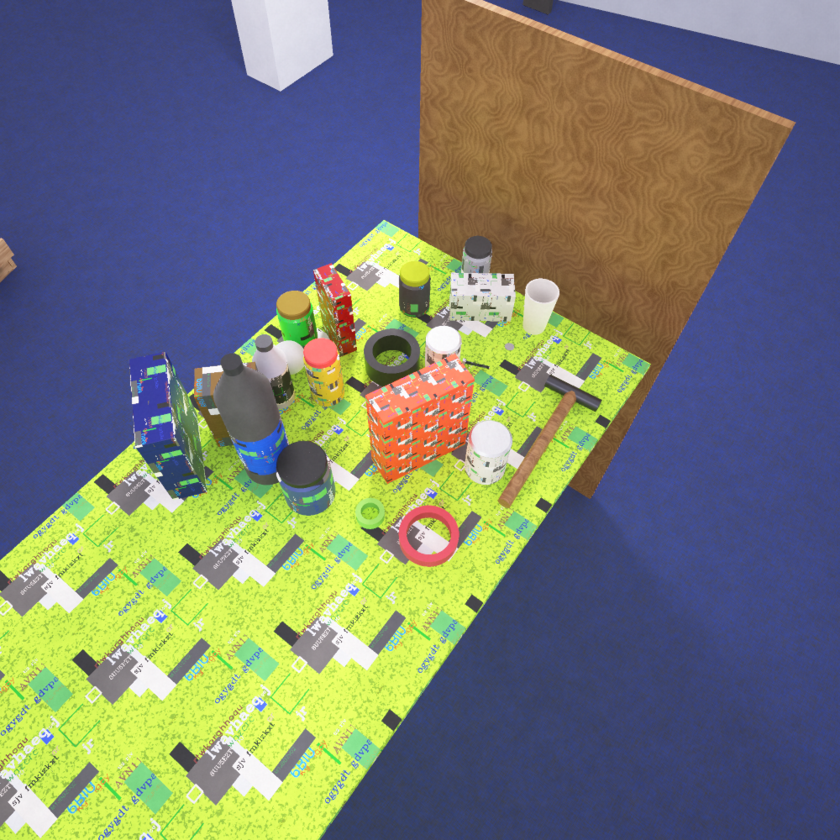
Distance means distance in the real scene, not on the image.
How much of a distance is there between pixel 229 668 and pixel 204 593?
13.1 centimetres

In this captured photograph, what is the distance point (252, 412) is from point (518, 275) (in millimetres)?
875

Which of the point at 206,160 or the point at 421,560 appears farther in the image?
the point at 206,160

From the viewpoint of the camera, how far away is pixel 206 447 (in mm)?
1238

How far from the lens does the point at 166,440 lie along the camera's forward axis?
1.025m

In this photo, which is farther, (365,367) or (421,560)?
(365,367)

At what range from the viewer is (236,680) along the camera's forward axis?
1.025m

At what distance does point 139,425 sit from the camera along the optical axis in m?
1.036

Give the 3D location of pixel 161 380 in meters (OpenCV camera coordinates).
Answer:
(-0.417, -0.063, 1.080)

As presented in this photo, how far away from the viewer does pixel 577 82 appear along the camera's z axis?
3.916 feet

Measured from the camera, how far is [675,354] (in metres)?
2.493

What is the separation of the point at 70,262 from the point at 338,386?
1.997 m

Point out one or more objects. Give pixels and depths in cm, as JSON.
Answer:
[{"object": "cup", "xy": [537, 310], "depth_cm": 131.4}]

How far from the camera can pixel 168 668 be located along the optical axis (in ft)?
3.389

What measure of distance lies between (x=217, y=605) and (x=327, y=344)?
0.477 m

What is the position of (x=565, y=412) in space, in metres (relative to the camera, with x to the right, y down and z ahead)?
(0.275, -0.013, 1.263)

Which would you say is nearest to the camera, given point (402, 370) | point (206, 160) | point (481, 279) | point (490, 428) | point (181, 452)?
point (181, 452)

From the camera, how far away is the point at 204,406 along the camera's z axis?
3.687 feet
